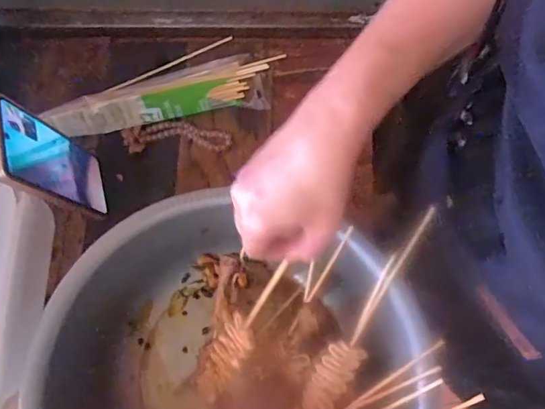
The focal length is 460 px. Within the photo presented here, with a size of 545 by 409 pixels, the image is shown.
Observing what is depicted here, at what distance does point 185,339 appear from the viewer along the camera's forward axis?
18.61 inches

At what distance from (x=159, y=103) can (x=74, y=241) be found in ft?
0.585

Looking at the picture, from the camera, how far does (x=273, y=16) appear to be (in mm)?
572

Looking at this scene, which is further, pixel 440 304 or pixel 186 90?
pixel 186 90

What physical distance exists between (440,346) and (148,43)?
0.478m

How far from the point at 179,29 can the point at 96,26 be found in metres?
0.102

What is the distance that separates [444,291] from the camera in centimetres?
37.8

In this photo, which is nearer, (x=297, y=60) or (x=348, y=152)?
(x=348, y=152)

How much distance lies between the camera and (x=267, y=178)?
0.293 m

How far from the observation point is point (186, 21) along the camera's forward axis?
579mm

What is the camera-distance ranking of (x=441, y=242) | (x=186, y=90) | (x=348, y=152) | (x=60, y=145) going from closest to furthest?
(x=348, y=152) < (x=441, y=242) < (x=60, y=145) < (x=186, y=90)

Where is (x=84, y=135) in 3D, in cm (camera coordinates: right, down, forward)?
(-21.6, -7.9, 53.5)

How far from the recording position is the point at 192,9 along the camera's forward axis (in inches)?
22.80

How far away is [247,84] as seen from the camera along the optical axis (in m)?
0.558

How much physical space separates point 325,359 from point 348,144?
0.686ft

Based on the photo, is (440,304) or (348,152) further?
(440,304)

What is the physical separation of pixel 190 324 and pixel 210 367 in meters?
0.093

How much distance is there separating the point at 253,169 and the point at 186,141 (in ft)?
0.854

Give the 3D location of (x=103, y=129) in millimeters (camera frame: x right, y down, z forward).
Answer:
(-193, -85, 531)

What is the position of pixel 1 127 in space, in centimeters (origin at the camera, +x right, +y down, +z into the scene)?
(-21.7, -6.2, 37.5)

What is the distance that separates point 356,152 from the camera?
0.932ft

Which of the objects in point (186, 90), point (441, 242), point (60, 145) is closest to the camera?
point (441, 242)

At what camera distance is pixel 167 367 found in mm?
465
